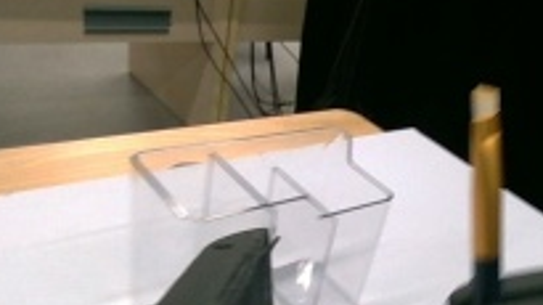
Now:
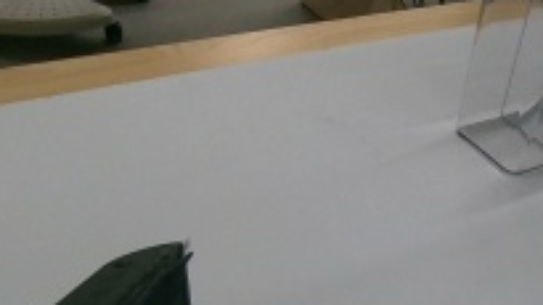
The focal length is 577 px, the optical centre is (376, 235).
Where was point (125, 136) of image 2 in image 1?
out of view
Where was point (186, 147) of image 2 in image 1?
out of view
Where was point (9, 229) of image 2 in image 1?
out of view
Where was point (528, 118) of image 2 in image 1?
out of view
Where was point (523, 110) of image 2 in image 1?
out of view
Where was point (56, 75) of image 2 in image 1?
out of view
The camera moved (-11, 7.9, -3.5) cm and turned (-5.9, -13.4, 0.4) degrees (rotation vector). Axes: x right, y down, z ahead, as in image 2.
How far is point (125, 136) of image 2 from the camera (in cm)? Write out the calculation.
Same point in image 1: out of view, so can't triangulate
Estimated depth ≈ 34.2 cm
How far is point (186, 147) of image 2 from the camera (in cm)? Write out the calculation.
Same point in image 1: out of view, so can't triangulate
Estimated depth ≈ 33.9 cm
